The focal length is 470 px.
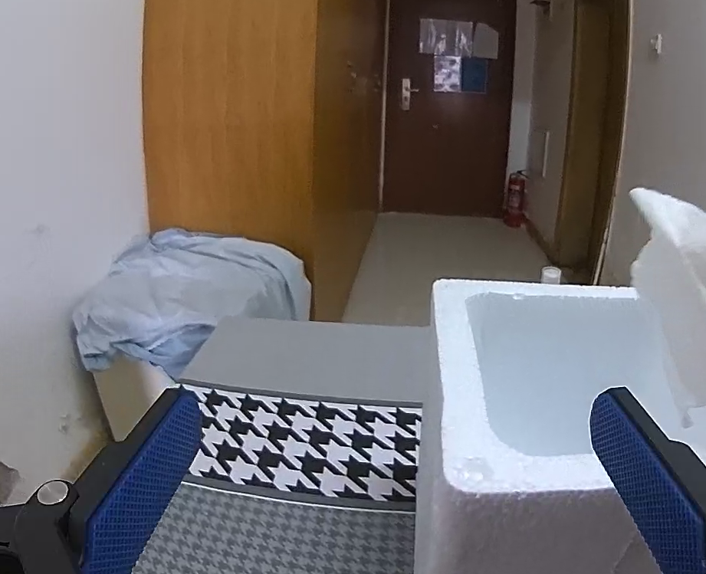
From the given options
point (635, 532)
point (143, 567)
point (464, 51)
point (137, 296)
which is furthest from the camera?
point (464, 51)

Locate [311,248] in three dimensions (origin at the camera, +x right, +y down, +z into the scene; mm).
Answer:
(-131, -119, 1483)

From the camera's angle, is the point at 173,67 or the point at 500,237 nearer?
the point at 173,67

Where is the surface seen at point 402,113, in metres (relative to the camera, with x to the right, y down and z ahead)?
(0.393, -1.412, 3.643)

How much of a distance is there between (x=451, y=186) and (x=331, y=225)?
231.0 centimetres

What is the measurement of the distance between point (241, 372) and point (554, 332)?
322 mm

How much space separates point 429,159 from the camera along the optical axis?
3.756 m

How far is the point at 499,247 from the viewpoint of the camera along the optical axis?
3.172m

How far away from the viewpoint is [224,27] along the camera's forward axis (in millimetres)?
1232

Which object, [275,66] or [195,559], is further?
[275,66]

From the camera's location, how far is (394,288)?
253.3 centimetres

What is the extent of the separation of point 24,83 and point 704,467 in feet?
4.057

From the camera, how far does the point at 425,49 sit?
11.197 feet

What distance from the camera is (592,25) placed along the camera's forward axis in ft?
7.135

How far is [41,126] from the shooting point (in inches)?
36.17

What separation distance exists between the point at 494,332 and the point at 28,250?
3.607ft

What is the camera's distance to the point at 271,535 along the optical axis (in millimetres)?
291

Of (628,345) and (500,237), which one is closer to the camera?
(628,345)

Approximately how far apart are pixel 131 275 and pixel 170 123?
0.502 m

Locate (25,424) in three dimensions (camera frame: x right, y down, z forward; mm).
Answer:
(-819, 354, 933)

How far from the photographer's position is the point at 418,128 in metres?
3.672

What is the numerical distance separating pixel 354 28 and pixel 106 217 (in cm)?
135.4

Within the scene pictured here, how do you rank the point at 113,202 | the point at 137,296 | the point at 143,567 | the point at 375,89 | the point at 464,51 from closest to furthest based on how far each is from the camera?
1. the point at 143,567
2. the point at 137,296
3. the point at 113,202
4. the point at 375,89
5. the point at 464,51
